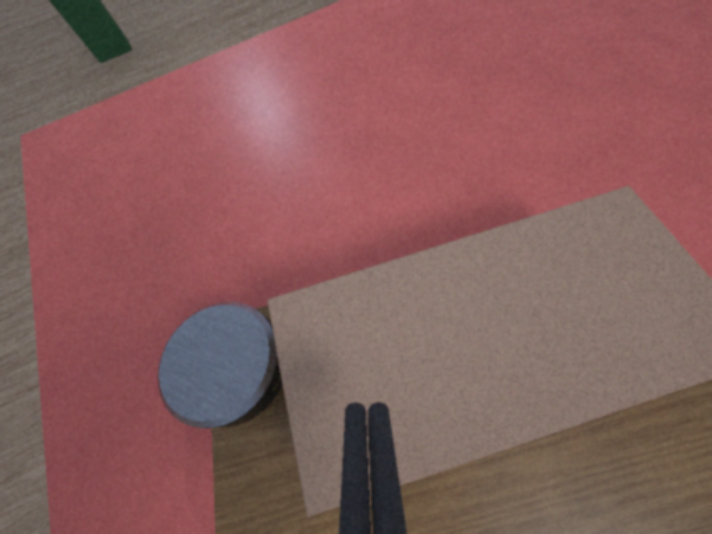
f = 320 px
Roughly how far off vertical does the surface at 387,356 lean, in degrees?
90°
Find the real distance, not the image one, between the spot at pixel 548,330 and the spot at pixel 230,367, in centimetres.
19.4 centimetres
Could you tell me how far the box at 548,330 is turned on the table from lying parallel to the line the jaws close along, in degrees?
16°
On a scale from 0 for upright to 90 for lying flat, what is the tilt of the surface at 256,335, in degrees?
90°
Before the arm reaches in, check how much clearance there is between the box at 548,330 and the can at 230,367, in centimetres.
1.1 centimetres
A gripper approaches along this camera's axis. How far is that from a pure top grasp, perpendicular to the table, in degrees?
26°
